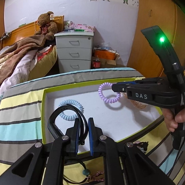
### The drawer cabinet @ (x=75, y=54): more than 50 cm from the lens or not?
Yep.

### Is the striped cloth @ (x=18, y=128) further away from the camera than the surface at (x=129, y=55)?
Nope.

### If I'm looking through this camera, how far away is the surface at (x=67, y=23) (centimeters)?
It's 90.2 cm away.

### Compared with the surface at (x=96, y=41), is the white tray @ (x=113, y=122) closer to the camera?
Yep.

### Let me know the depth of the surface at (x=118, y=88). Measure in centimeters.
It's roughly 17.3 cm from the lens.

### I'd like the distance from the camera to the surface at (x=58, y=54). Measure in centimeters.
Approximately 86.5 cm.

